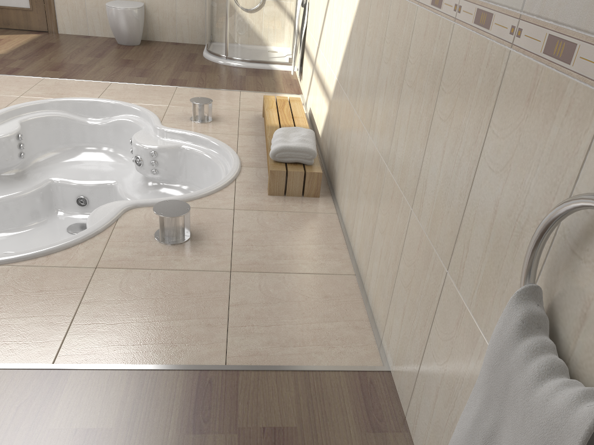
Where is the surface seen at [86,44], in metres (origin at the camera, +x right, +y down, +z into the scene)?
(-2.08, -1.76, 5.07)

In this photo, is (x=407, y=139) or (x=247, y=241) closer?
(x=407, y=139)

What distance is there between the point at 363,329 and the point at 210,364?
53 centimetres

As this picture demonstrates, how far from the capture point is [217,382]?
149 centimetres

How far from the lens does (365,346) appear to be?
1.68 meters

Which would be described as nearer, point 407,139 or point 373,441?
point 373,441

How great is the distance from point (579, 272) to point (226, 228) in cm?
168

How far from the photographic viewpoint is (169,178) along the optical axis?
3242 millimetres

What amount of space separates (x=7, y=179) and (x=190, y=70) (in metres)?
1.92

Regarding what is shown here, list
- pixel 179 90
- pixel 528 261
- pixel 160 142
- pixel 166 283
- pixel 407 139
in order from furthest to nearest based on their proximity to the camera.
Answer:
pixel 179 90
pixel 160 142
pixel 166 283
pixel 407 139
pixel 528 261

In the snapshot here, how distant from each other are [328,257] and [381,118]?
0.62m

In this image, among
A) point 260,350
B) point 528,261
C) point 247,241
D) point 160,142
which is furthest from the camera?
point 160,142

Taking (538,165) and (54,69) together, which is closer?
(538,165)

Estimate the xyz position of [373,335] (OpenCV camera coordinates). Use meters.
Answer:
(0.26, 0.38, 1.73)

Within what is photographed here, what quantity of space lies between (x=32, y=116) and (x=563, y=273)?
3444mm

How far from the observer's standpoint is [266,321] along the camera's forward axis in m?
1.74

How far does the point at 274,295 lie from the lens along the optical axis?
6.15 ft

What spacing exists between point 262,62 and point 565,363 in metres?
4.49

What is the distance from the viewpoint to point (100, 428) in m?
1.33

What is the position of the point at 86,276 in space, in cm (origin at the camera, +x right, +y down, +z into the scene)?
(-77, 20, 187)

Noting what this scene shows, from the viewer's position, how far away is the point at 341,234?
7.53ft

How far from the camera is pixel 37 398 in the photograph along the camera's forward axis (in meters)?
1.39

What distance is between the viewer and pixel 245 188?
2.62 metres
